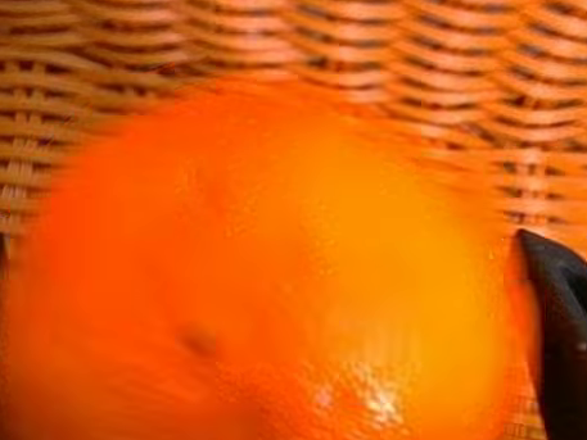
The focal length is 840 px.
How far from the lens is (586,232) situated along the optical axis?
195 millimetres

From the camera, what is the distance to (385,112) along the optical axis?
0.19m

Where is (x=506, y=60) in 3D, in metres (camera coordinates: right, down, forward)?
(0.042, -0.032, 0.181)

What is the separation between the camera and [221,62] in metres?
0.18

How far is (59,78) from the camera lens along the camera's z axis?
18.2cm

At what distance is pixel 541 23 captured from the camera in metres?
0.17

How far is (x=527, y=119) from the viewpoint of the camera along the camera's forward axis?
192 mm

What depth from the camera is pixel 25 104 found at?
179 mm

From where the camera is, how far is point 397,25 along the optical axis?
17.4 cm

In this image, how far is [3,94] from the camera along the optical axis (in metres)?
0.18
